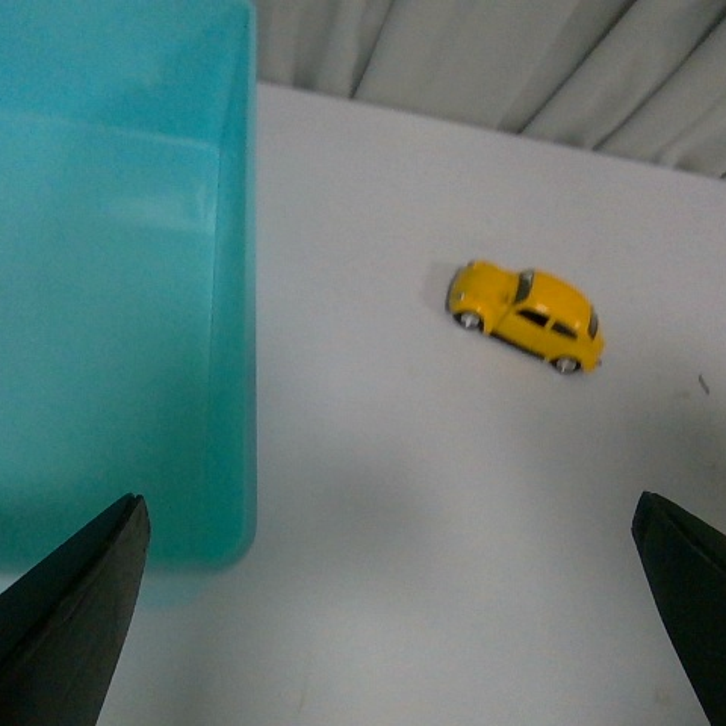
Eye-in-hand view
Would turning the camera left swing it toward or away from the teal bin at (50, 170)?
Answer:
toward
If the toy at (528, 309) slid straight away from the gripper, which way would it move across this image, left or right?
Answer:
right
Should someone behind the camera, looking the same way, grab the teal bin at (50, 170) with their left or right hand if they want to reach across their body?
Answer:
right
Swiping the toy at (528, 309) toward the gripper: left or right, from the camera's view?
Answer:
left
